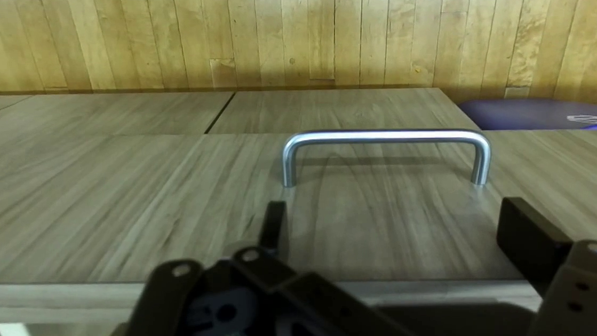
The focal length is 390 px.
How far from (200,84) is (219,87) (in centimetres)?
4.4

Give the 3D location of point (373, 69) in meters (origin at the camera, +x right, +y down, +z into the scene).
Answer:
(0.175, -0.230, 0.904)

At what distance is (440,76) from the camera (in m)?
0.902

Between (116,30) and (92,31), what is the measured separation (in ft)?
0.182

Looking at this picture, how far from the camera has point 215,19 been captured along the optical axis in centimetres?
87.7

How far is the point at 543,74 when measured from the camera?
0.889m

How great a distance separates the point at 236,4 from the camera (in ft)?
2.820

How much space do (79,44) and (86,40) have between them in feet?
0.060

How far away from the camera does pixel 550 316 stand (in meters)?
0.076

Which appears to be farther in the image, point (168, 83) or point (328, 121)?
point (168, 83)

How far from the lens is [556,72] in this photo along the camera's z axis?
88.4cm

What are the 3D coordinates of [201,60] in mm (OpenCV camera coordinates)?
(-222, -250, 917)

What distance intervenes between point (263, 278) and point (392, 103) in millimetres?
679

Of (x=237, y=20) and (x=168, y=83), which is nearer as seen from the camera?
(x=237, y=20)

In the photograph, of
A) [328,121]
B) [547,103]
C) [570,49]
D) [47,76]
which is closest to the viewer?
[328,121]

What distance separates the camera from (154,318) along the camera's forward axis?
0.290 feet

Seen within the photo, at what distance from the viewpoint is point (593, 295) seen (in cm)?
8.3

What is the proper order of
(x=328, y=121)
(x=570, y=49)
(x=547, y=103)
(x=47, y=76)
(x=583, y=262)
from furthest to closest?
(x=47, y=76) → (x=570, y=49) → (x=547, y=103) → (x=328, y=121) → (x=583, y=262)

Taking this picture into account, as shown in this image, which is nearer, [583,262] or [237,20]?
[583,262]

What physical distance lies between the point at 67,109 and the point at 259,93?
0.369m

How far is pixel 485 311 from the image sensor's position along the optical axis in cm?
8.9

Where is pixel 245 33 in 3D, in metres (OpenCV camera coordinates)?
(-0.118, -0.302, 0.885)

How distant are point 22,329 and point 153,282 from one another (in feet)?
0.431
